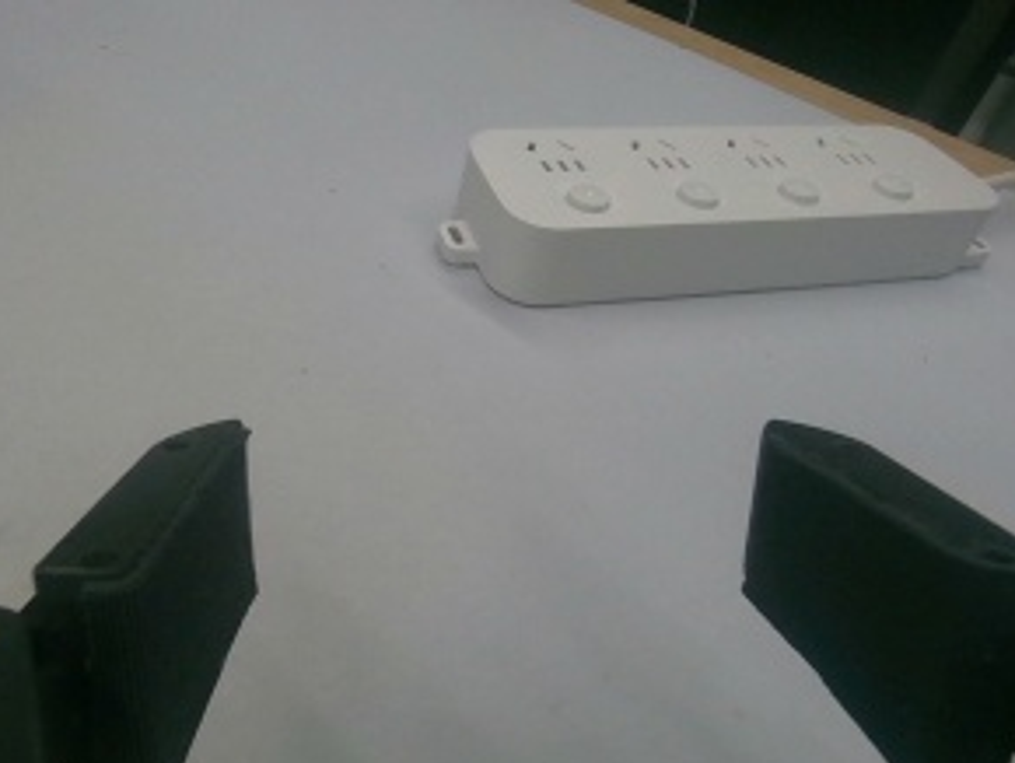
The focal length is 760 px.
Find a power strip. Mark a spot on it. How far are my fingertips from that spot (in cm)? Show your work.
Where the fingertips would meet: at (475, 464), depth: about 11.2 cm
Power strip: at (610, 215), depth: about 24.5 cm
Forward = object depth - fingertip depth = 24.5 - 11.2 = 13.3 cm
Right of the fingertips: about 5.4 cm
Down from the fingertips: about -7.2 cm
Straight-line distance = sqrt(forward^2 + right^2 + down^2) = sqrt(13.3^2 + 5.4^2 + (-7.2)^2) = 16.1 cm
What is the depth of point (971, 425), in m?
0.244
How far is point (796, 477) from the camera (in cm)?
8.8
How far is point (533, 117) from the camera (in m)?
0.361
